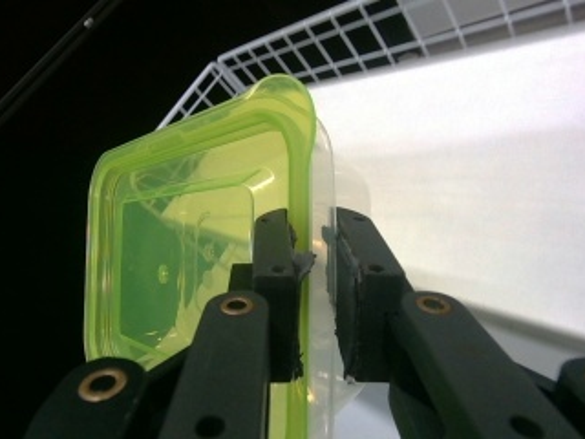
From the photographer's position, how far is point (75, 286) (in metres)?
1.110

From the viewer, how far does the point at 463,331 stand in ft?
0.222

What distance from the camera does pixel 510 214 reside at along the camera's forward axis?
15.6 centimetres

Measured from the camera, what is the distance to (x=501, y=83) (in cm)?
20.3

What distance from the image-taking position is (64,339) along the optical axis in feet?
3.643

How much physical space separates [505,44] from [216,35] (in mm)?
1199

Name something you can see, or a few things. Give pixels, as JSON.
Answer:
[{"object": "wire basket", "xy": [319, 41]}, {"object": "green-lidded box", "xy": [191, 238]}]

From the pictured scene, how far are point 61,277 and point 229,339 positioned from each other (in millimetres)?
1209

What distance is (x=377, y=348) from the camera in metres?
0.083

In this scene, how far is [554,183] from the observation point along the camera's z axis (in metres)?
0.153

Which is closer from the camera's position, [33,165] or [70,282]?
[33,165]

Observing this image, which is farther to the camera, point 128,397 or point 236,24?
point 236,24

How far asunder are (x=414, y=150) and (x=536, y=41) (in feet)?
0.262

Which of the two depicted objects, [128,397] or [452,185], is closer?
[128,397]

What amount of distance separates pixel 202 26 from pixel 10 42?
52.6cm

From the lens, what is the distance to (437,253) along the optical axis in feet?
0.542

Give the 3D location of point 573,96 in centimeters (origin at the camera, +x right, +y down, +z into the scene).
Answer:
(11.9, -5.2, 17.2)

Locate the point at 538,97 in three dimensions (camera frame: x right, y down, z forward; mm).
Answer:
(110, -55, 182)
